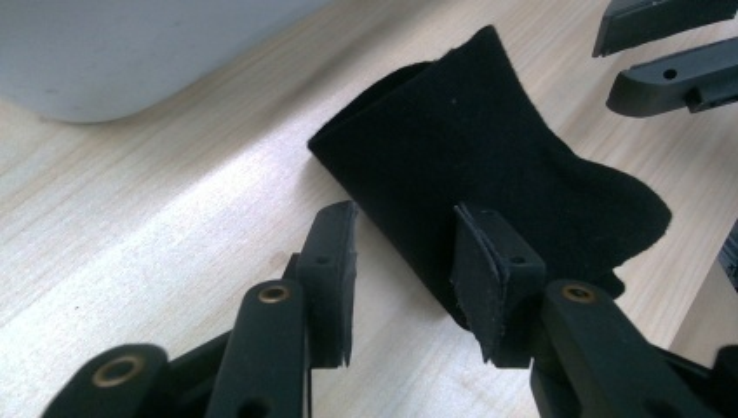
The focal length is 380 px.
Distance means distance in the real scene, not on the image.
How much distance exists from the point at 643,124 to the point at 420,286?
154mm

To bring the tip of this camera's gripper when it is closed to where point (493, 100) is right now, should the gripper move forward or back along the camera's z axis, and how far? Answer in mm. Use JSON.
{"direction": "back", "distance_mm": 21}

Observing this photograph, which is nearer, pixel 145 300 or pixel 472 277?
pixel 472 277

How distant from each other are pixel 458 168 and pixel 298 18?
0.299 feet

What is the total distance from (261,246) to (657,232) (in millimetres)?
118

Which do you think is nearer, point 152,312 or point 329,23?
point 152,312

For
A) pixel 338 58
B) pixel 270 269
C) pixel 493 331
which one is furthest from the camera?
pixel 338 58

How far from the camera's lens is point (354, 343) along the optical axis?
0.441 ft

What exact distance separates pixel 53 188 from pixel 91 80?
4.4 centimetres

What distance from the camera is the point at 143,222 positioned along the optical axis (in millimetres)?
121

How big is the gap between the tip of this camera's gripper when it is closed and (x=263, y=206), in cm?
5.1

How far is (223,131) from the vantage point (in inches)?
5.24

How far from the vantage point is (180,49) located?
10.5 centimetres

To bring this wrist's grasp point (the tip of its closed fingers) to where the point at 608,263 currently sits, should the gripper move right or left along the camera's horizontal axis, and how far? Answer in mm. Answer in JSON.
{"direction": "right", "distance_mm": 53}

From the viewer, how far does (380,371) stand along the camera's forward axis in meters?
0.135

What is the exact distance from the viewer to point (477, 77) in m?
0.089

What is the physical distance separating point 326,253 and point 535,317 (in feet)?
0.139

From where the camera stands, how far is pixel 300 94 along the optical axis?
0.472 ft

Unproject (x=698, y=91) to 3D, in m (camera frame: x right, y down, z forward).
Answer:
(0.096, -0.034, 0.109)

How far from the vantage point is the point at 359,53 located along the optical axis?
0.507 ft

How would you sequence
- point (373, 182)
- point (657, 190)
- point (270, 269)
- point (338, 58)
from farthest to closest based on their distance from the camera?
point (657, 190) → point (338, 58) → point (270, 269) → point (373, 182)

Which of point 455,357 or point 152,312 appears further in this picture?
point 455,357

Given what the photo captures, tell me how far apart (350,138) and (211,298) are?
70 mm

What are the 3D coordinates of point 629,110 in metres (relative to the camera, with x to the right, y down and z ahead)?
(0.081, -0.031, 0.117)

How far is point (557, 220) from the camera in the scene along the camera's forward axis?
0.099m

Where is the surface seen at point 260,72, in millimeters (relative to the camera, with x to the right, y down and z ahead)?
(-41, -51, 141)

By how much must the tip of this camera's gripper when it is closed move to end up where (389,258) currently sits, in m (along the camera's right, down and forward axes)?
(-0.002, 0.011, 0.030)
